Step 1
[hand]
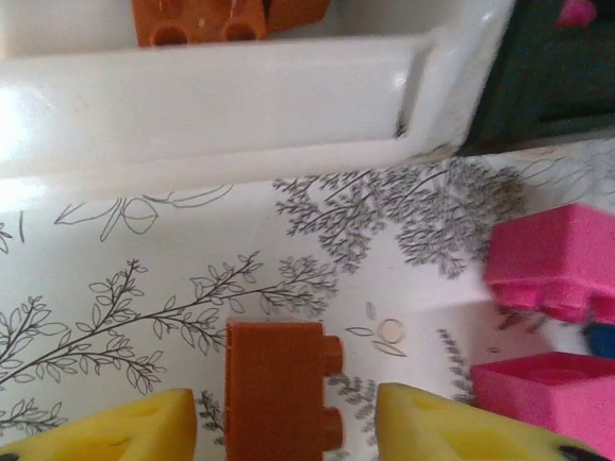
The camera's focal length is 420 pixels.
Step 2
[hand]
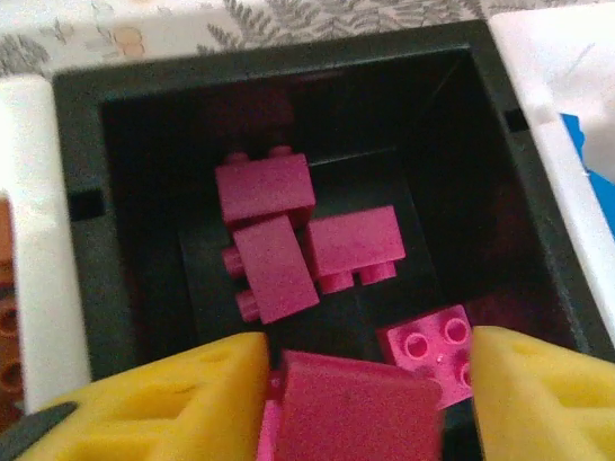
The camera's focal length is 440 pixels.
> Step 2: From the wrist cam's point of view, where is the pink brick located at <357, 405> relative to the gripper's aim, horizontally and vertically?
Left 2mm, down 5mm
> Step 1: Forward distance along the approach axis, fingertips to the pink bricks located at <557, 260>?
21mm
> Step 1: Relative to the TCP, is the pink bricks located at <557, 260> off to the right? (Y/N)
Y
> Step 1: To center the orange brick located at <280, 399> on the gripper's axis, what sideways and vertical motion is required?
Left 1mm, up 9mm
